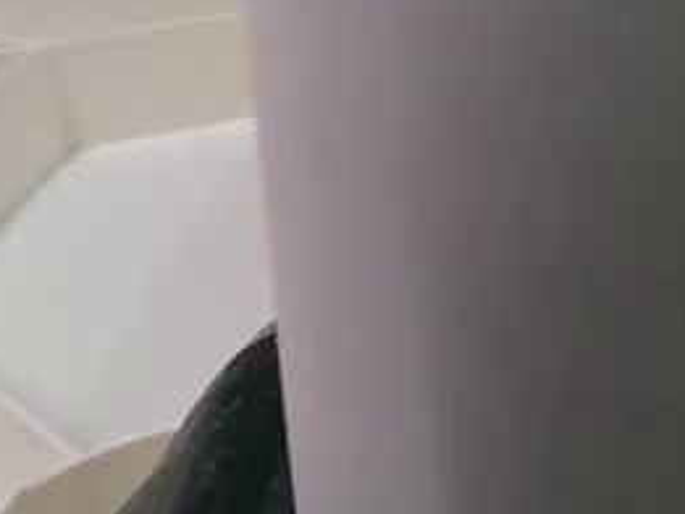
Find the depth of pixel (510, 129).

Roughly 5.2 cm from the viewpoint.

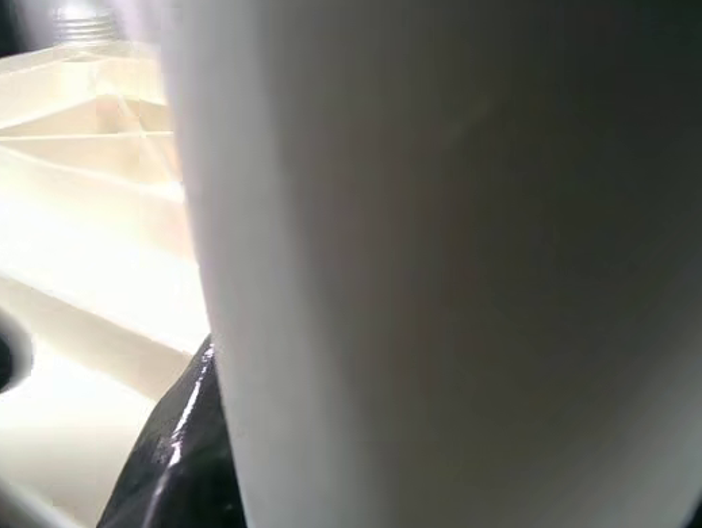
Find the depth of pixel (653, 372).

Roughly 5.8 cm from the viewpoint.

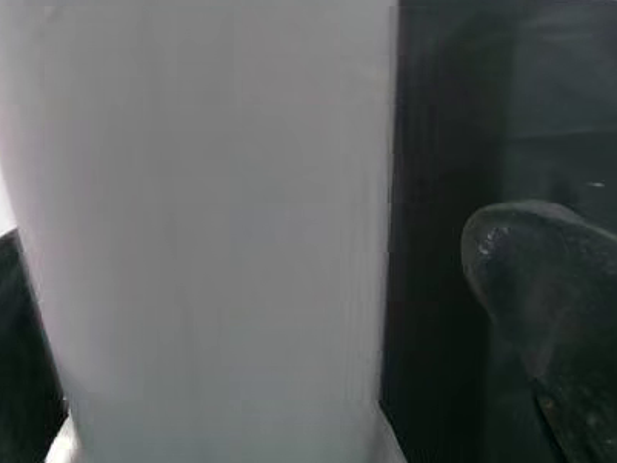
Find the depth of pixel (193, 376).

Roughly 6.1 cm from the viewpoint.

